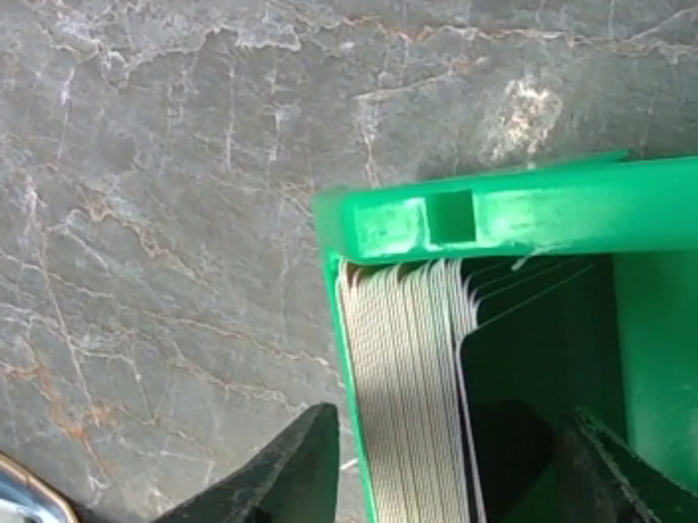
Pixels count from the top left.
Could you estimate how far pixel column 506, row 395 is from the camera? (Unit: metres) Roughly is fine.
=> Roughly 0.13 m.
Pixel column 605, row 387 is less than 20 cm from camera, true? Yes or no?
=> yes
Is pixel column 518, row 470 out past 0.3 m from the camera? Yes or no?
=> no
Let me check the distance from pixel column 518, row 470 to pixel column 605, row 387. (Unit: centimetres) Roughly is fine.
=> It's about 4 cm.
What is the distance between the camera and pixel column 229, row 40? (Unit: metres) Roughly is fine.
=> It's 0.22 m away.
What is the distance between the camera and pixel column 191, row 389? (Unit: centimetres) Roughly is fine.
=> About 25 cm.
